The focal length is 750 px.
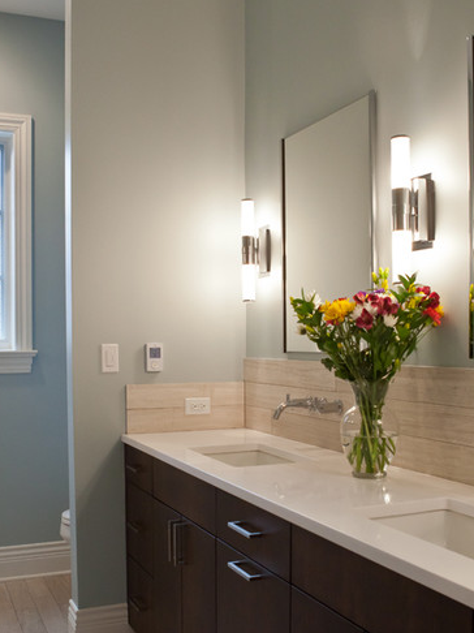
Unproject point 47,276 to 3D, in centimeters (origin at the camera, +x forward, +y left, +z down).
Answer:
(389, 98, -20)

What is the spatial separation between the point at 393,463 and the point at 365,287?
555mm

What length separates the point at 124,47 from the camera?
9.98 ft

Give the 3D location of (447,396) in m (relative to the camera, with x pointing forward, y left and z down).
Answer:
(2.00, -0.56, 0.21)

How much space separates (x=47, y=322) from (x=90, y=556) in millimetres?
1406

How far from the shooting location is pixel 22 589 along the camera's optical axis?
3576 millimetres

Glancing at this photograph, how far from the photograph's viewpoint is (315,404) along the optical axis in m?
2.51

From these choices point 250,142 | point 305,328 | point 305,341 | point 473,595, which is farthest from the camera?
point 250,142

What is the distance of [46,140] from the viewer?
3907 mm

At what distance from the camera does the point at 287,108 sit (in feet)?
9.46

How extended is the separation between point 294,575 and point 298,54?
1.93 m

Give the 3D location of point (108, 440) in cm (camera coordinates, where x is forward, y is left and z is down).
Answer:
(295, 51, 49)

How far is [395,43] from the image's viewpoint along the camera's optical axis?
2.27m

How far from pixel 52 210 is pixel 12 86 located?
0.64 m

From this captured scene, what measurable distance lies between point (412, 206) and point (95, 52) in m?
1.55

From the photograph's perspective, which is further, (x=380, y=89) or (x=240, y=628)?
(x=380, y=89)

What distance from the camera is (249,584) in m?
1.85

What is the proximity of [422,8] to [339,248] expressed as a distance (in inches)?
29.4

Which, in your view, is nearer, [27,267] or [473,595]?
[473,595]

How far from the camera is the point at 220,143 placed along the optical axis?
3.20 metres

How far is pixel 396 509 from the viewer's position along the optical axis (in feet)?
5.44

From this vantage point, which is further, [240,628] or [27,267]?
[27,267]

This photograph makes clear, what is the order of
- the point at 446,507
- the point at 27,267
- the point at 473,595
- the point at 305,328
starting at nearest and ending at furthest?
the point at 473,595
the point at 446,507
the point at 305,328
the point at 27,267
